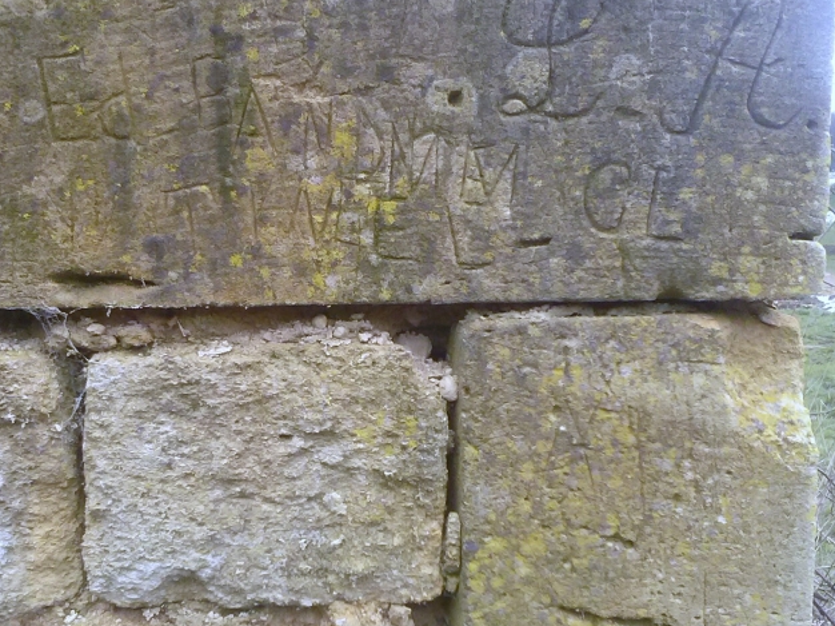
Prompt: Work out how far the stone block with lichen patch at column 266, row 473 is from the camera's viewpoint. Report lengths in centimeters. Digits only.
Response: 62.8

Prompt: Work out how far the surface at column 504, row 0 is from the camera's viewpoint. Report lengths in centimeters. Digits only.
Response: 59.4

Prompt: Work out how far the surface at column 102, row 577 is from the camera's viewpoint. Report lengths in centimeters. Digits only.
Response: 63.3

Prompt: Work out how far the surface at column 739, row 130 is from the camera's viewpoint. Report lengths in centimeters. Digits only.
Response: 60.7

